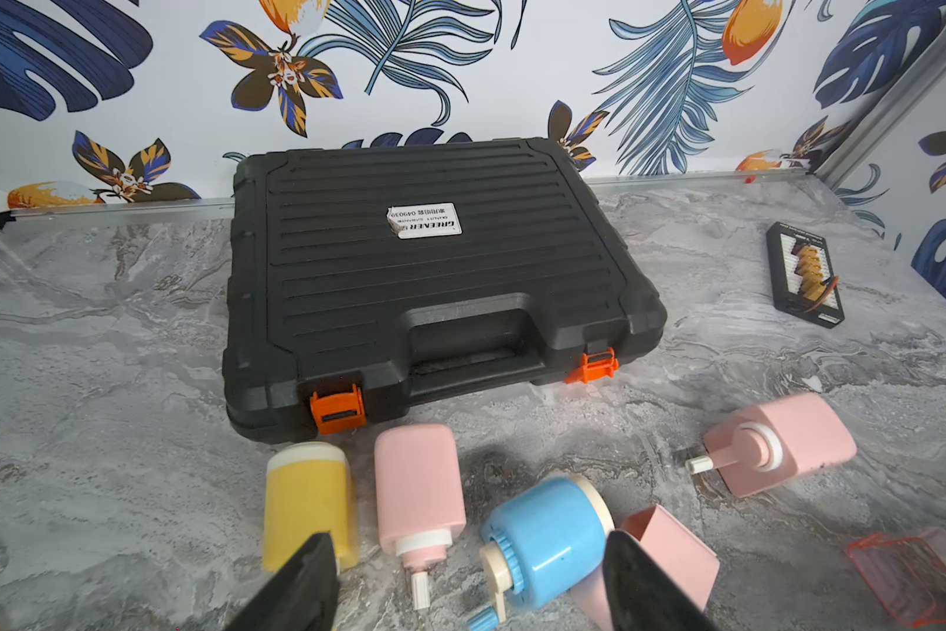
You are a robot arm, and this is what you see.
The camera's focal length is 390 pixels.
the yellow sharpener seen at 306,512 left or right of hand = Left
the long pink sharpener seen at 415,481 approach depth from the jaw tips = 4.6in
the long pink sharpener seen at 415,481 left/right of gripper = Left
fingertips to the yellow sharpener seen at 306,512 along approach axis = 3.7in
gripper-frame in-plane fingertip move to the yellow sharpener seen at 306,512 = 3.7in to the left, then 3.8in down
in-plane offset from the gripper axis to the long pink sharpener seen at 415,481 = 1.4in to the left, then 3.9in down
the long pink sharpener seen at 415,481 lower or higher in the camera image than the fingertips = Higher
